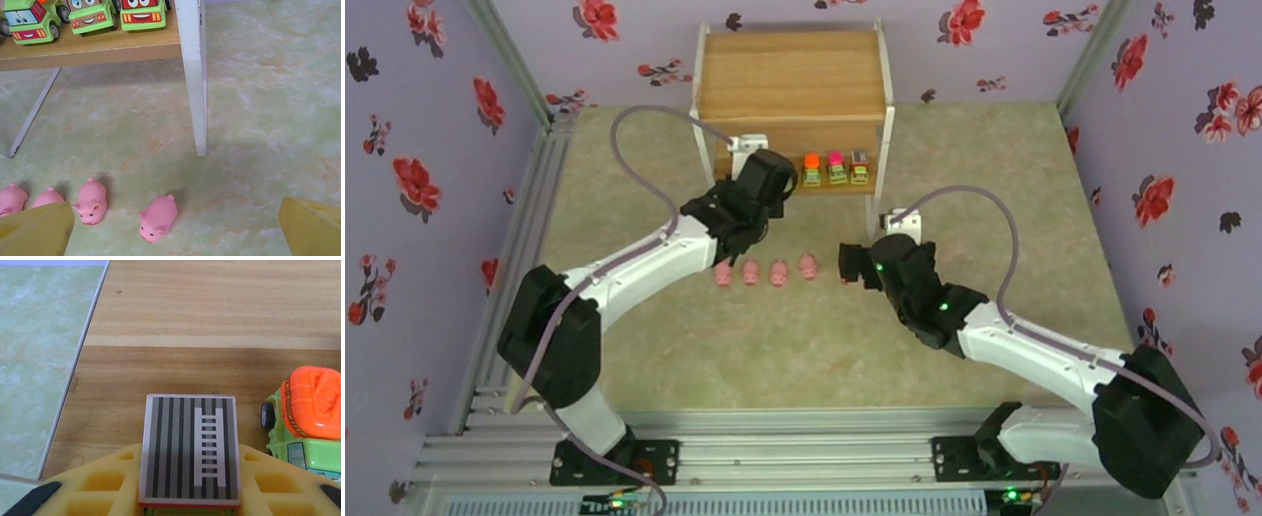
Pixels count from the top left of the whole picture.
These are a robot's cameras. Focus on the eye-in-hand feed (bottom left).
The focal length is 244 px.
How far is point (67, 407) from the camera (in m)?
0.13
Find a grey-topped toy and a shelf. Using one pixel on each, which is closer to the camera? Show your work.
Grey-topped toy: at (191, 450), depth: about 6.4 cm
Shelf: at (236, 287), depth: about 17.8 cm
Depths: 6.4 < 17.8
Answer: grey-topped toy
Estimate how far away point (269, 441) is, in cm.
12.1
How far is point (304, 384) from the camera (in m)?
0.10
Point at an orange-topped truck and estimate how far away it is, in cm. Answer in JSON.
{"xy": [313, 404], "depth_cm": 9.4}
